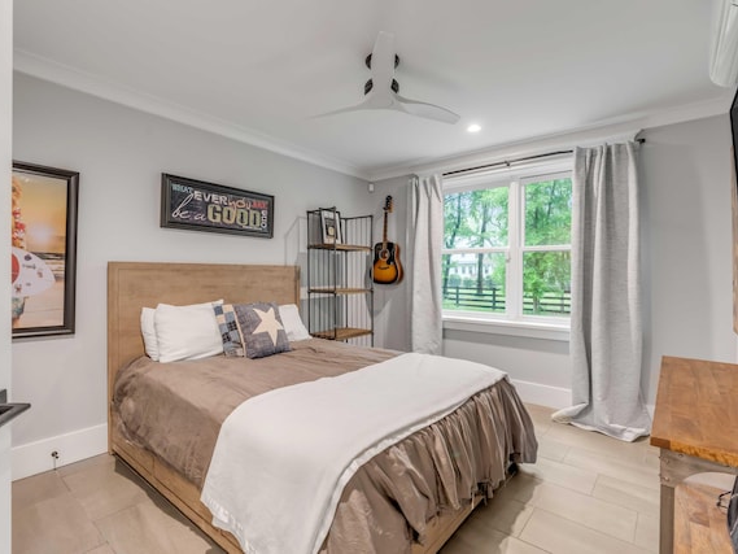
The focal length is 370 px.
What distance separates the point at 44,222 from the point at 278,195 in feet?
5.92

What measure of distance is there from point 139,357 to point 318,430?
1.82 m

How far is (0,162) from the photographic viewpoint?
2.40 feet

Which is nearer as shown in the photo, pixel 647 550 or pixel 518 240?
pixel 647 550

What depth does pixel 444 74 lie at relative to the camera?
230 cm

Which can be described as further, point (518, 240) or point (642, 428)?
point (518, 240)

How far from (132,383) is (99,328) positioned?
19.2 inches

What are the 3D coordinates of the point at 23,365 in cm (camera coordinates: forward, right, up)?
(208, -200, -51)

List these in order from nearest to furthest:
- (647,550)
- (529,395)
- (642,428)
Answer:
(647,550) < (642,428) < (529,395)

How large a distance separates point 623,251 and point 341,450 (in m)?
2.82

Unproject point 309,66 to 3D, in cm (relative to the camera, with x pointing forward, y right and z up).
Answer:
(219, -36, 125)

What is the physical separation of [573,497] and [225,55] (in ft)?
10.3

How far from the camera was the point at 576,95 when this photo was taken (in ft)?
8.54

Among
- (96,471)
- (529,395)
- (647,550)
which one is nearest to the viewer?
(647,550)

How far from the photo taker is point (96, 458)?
2.32 metres

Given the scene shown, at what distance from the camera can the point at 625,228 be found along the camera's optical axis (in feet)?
9.74

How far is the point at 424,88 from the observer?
2.49 meters

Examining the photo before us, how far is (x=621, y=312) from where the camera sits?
2964 mm

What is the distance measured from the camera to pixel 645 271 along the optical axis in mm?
2950

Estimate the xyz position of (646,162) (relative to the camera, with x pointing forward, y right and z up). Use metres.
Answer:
(2.95, 2.15, 0.89)

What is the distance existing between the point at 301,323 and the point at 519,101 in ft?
8.07

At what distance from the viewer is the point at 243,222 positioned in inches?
125
